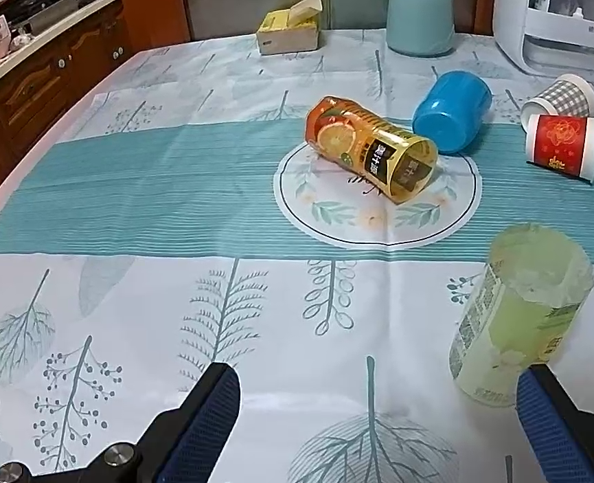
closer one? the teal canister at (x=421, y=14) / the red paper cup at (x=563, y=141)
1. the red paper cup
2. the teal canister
1
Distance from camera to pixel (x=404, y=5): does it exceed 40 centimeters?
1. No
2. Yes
2
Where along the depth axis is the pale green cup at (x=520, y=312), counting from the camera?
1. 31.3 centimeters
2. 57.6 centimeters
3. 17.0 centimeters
3
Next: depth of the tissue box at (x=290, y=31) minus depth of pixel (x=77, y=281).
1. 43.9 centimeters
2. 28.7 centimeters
2
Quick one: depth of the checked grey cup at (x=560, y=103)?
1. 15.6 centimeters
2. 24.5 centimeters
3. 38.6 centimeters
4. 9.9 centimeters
3
